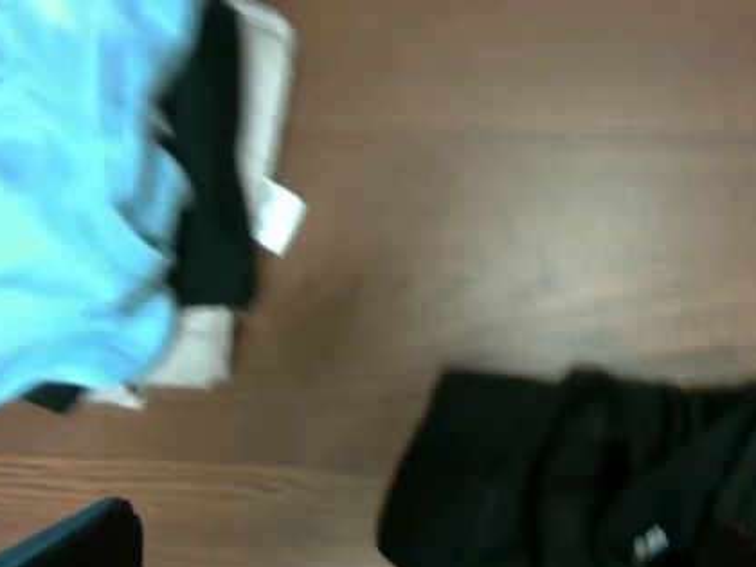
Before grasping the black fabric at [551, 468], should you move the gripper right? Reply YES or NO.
YES
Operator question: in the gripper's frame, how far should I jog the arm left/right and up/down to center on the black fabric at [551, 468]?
right 0.073m, down 0.148m
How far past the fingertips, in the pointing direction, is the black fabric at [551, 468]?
around 0.193m
